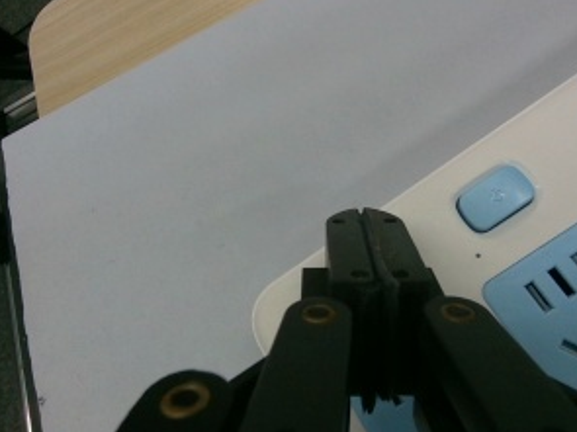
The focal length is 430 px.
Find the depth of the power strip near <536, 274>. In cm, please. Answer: The range from the camera to the power strip near <536, 274> is 9.7 cm.
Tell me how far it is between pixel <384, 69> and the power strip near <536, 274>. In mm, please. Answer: Taking depth into account, pixel <384, 69> and the power strip near <536, 274> are 95 mm apart.
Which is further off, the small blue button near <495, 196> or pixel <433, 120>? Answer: Depth comparison of the small blue button near <495, 196> and pixel <433, 120>: the farther is pixel <433, 120>.
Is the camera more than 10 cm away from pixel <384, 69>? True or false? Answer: true
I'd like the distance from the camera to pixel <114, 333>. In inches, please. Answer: The distance between the lens and pixel <114, 333> is 6.7 in.
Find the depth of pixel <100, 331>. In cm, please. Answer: Measured from the camera, pixel <100, 331> is 17.3 cm away.
